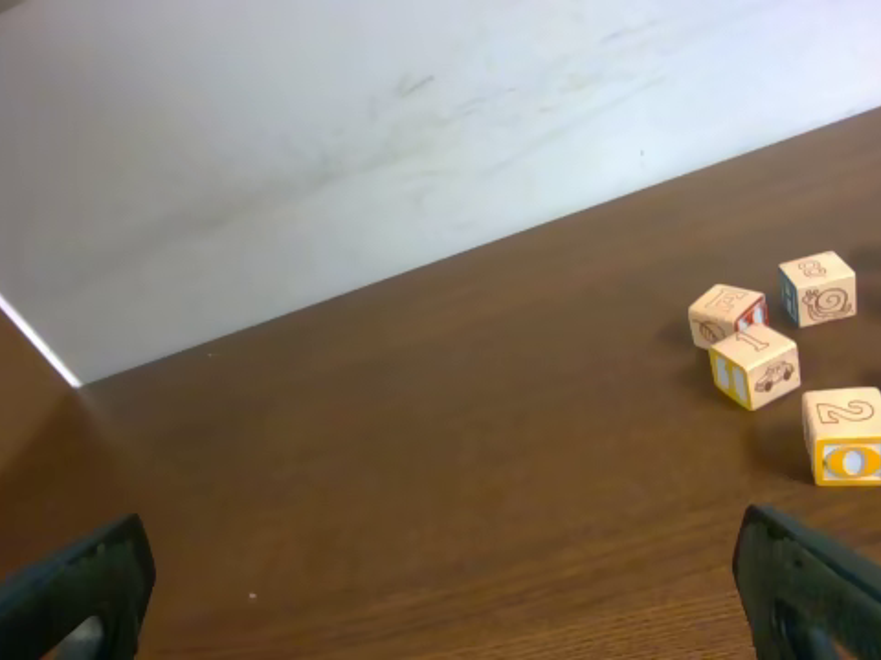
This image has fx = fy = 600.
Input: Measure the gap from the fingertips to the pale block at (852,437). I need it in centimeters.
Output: 22.2
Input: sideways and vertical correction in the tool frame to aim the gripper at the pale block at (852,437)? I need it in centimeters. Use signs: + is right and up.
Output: 16.6, -7.3
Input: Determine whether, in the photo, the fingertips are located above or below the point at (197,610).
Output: above
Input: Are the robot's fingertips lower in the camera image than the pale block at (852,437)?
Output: yes
